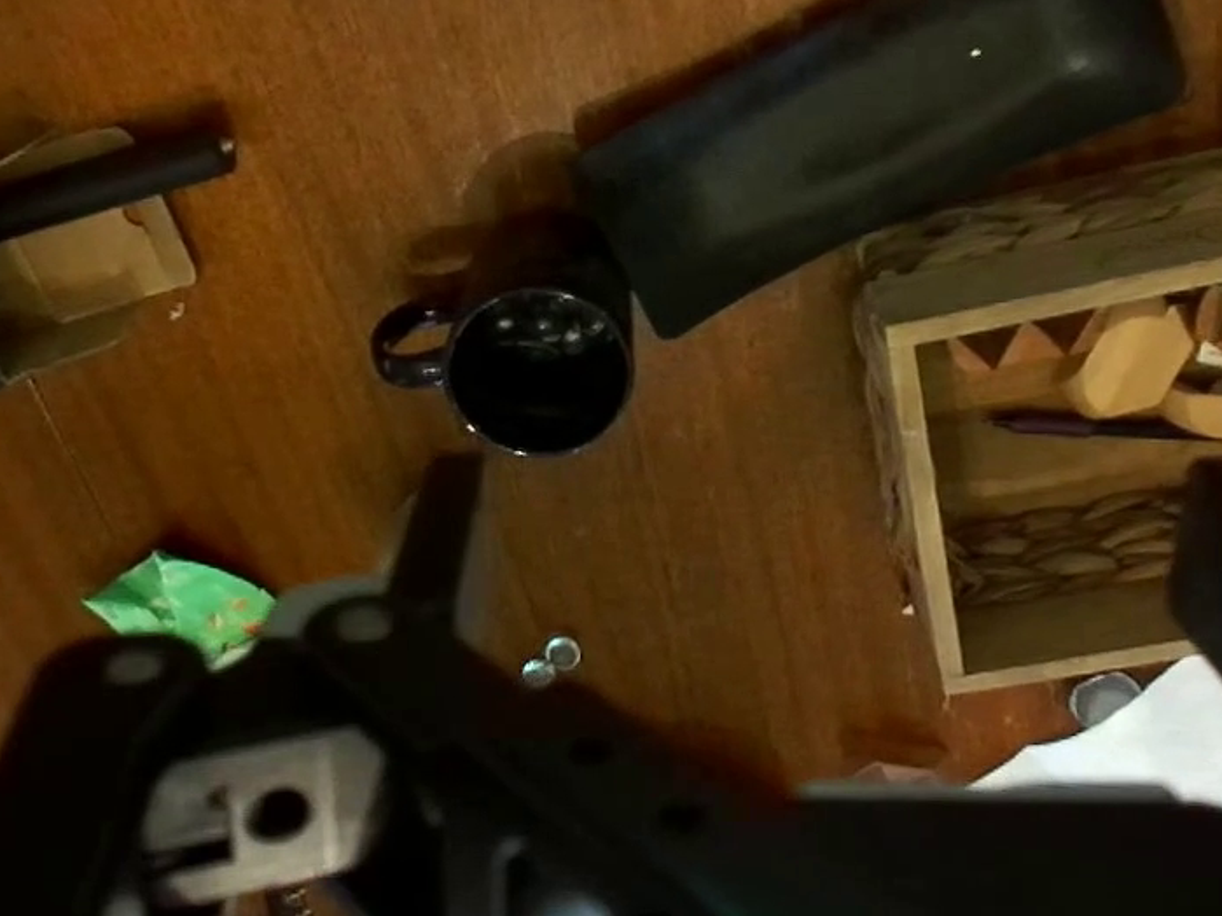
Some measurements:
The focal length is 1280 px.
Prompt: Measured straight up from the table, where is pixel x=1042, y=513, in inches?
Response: roughly 0.9in

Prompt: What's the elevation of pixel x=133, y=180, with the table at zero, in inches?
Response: roughly 1.3in

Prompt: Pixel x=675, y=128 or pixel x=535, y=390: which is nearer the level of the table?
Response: pixel x=675, y=128

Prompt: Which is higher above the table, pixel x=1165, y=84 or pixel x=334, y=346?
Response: pixel x=1165, y=84

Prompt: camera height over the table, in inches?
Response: roughly 22.9in

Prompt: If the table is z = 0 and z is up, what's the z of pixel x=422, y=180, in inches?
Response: roughly 0.0in

